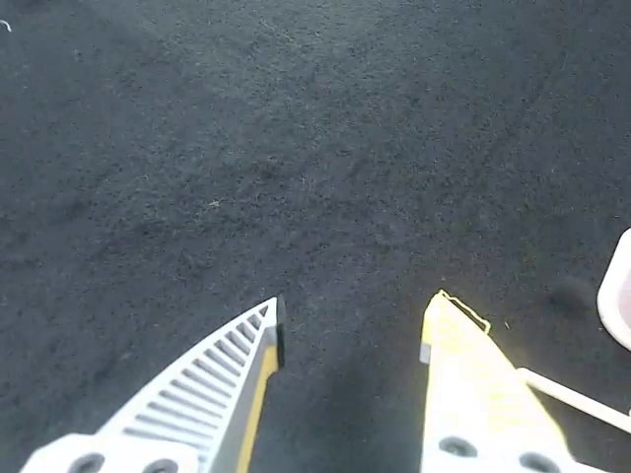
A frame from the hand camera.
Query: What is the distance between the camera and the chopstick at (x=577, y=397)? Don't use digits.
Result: eighteen centimetres
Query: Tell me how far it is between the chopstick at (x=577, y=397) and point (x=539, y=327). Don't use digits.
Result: three centimetres
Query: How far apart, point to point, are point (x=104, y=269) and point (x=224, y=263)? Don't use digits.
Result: five centimetres
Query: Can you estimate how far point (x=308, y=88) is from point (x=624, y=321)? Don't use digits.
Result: eighteen centimetres
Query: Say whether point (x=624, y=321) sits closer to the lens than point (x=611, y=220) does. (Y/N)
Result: Y
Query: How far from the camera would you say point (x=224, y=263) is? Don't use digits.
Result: nineteen centimetres
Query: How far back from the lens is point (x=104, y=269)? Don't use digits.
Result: eighteen centimetres
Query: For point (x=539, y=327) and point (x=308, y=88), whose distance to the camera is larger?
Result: point (x=308, y=88)
